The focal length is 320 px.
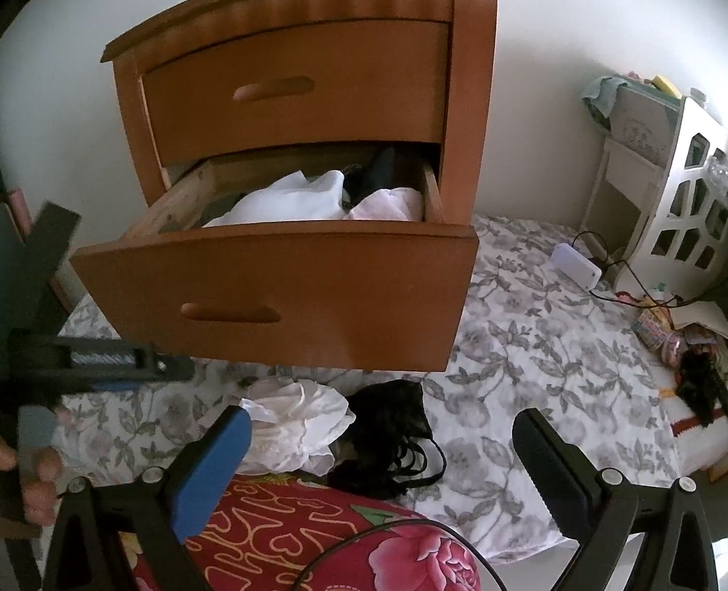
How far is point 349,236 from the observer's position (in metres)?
0.190

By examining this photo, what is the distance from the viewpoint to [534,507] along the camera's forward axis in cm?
26.3

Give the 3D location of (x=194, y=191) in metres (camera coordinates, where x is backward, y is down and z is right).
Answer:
(-0.420, -0.165, -0.265)

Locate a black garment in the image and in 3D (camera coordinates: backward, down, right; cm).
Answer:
[389,442], at (-32.0, 16.2, 2.7)

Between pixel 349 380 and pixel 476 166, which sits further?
pixel 349 380

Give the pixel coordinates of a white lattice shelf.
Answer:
(690,202)

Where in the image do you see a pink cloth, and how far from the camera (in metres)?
(389, 207), 0.288 metres

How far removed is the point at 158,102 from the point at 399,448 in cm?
53.5

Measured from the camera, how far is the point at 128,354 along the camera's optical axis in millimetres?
123

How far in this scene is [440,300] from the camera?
21.9 cm

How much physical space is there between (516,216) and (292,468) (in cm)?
76.9

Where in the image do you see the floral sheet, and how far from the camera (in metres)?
(526, 355), 0.425 metres

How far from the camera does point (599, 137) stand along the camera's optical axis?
53.7 cm

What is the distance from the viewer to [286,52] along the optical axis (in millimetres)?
257

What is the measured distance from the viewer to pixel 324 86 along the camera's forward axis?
0.939ft

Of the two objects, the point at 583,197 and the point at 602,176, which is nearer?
the point at 602,176

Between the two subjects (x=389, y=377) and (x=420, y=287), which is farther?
(x=389, y=377)

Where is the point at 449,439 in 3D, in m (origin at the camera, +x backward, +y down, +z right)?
(-0.343, 0.174, 0.103)

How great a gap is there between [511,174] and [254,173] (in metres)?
0.579

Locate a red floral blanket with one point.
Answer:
[322, 544]

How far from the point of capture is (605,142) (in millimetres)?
536

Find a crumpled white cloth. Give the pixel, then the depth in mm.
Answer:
[296, 431], 249 mm

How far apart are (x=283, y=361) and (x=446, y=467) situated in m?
0.222
